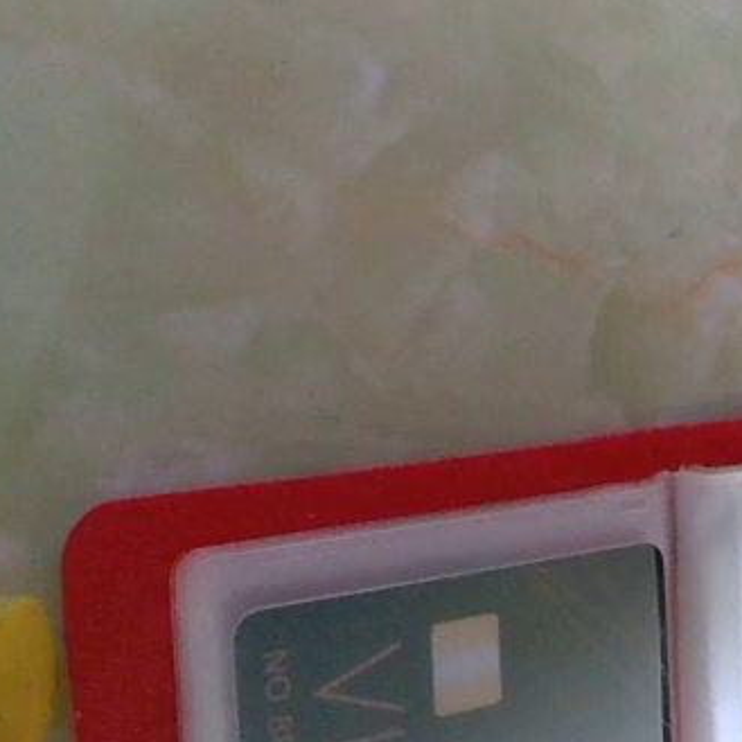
lens-to-grey card marked VIP at pixel (458, 720) distance (centimetres)	11
Fingers up or down in cam image for the grey card marked VIP at pixel (458, 720)	down
